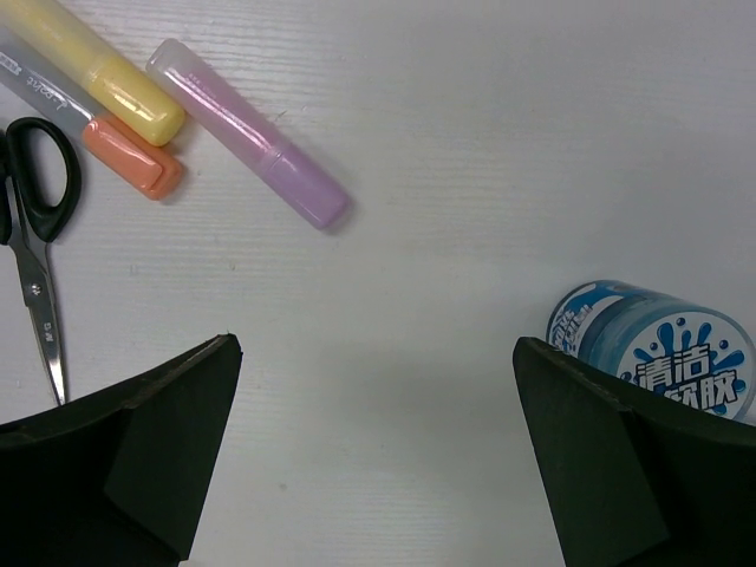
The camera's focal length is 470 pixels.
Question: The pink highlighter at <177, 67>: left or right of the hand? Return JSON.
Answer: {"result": "left"}

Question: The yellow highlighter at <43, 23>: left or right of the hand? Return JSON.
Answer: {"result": "left"}

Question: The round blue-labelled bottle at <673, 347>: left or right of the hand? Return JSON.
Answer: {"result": "right"}

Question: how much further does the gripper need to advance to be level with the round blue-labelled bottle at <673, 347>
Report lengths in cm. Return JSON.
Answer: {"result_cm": 2}

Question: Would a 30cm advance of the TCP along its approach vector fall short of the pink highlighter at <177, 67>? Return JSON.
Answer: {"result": false}

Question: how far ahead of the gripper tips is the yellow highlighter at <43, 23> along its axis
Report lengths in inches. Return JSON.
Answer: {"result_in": 6}

